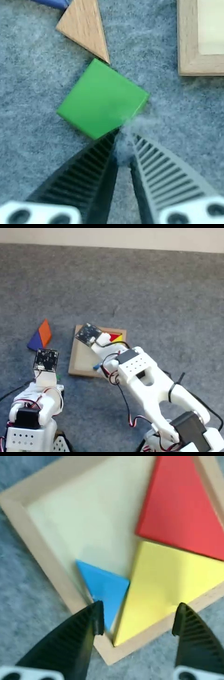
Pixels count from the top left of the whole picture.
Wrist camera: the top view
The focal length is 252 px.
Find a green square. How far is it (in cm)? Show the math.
Position in the image: (102, 97)
Opposite edges: (82, 132), (122, 76)
Apparent span = √((122 - 82)² + (132 - 76)²) = 69 px
True span ≈ 3.5 cm
Depth = focal length × true span / apparent span = 252 × 3.5 / 69 = 12.8 cm
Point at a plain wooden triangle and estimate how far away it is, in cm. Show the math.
Position in the image: (86, 20)
Opposite edges: (56, 28), (100, 18)
Apparent span = √((100 - 56)² + (28 - 18)²) = 45 px
True span ≈ 2.5 cm
Depth = focal length × true span / apparent span = 252 × 2.5 / 45 = 14.0 cm
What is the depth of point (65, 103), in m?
0.13
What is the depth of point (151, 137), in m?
0.14
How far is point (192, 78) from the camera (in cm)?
13.7
